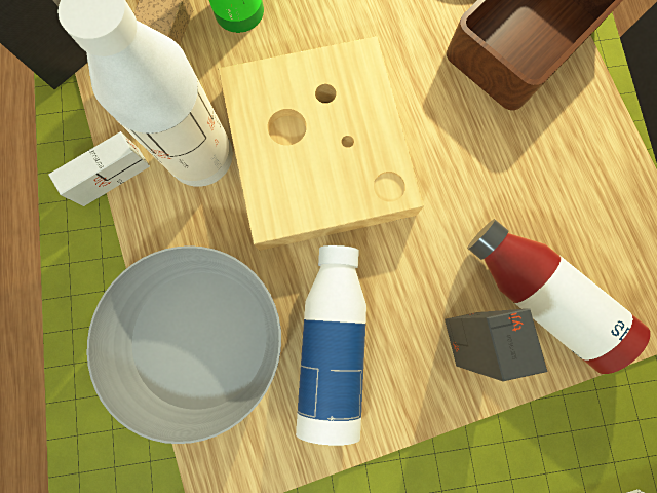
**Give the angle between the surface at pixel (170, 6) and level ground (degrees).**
0

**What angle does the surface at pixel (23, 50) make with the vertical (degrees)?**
0

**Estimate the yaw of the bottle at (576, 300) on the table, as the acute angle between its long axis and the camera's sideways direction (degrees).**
41

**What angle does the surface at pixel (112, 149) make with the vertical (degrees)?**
90

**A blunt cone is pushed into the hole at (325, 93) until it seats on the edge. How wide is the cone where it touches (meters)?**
0.017

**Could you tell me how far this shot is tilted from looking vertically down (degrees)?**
10

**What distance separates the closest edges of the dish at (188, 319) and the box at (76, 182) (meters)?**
0.080

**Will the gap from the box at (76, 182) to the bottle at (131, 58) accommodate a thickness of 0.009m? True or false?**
true

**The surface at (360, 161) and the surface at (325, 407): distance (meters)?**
0.181

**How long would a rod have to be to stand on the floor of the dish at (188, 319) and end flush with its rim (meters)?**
0.036

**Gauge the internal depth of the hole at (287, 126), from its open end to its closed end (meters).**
0.012

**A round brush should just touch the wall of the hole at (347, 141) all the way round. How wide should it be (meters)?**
0.010

